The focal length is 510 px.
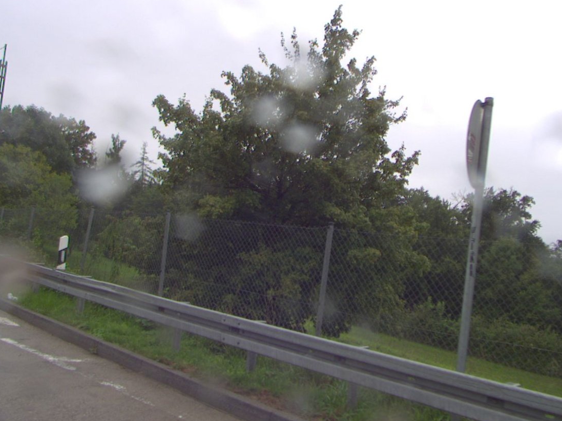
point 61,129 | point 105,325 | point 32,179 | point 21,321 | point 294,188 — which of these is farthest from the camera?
point 61,129

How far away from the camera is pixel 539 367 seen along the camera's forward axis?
1444 inches

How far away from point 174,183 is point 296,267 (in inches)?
186

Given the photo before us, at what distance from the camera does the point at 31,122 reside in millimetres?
41219

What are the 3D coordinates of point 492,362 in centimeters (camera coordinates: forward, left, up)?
(3762, -1592, -1108)

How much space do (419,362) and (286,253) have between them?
24.0 meters

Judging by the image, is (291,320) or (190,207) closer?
(190,207)

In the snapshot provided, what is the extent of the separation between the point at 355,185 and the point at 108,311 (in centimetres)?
770

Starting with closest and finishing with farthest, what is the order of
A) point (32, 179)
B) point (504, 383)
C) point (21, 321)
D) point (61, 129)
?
point (21, 321) → point (504, 383) → point (32, 179) → point (61, 129)

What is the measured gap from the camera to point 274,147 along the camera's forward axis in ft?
49.8

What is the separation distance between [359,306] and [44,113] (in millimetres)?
37506

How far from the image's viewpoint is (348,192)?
49.6 feet

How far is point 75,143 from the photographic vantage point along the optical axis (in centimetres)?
5121

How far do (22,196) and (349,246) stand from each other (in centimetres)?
3628

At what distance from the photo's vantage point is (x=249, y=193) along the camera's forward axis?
43.1 feet

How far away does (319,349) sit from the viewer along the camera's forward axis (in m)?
36.3

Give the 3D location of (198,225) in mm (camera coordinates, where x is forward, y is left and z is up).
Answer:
(14022, 2297, -420)

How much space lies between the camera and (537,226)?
66923mm

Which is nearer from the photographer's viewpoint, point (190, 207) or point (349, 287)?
point (190, 207)

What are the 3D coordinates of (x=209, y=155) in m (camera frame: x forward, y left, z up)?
(12.49, 1.75, 1.28)

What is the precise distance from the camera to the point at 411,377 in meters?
31.5

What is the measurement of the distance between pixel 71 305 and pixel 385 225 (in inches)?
313

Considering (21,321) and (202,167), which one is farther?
(202,167)
